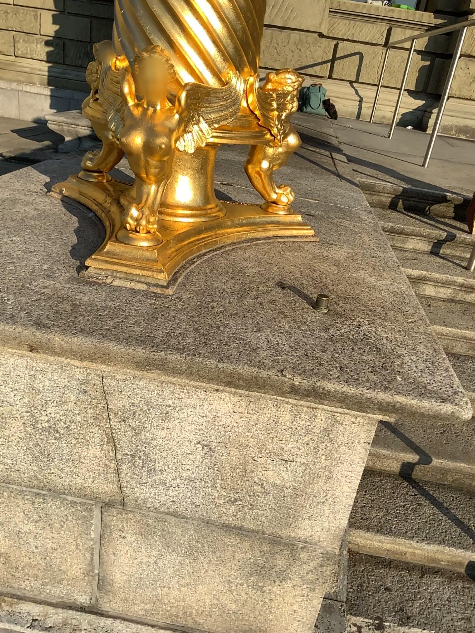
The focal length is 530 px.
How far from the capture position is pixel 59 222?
1497mm

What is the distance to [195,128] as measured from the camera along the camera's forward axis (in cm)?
126

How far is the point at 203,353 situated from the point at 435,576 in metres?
1.41

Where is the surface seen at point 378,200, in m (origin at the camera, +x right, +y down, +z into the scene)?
(0.81, -0.63, 3.02)

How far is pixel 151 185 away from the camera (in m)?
1.25

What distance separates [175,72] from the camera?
1202mm

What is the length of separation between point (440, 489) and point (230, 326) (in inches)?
55.6

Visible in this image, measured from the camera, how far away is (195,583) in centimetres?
141

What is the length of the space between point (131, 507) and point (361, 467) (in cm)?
58

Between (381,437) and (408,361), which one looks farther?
(381,437)

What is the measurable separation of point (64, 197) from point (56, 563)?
1089mm

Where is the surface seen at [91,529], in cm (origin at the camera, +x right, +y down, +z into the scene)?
(-38, 57, 137)

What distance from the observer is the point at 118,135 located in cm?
122

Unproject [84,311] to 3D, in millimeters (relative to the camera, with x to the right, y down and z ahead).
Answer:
(-311, 4, 1074)

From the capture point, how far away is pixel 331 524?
49.8 inches

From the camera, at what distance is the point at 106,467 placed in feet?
4.18

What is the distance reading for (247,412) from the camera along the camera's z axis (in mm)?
1167

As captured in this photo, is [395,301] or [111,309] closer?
[111,309]

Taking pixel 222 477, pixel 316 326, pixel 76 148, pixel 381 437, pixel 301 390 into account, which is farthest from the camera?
pixel 76 148

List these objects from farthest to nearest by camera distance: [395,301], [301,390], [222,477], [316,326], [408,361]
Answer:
[395,301] > [222,477] > [316,326] > [408,361] > [301,390]

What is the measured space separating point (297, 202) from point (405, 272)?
2.78 ft

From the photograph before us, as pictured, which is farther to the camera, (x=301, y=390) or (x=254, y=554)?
(x=254, y=554)

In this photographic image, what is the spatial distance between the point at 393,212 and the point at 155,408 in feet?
7.55
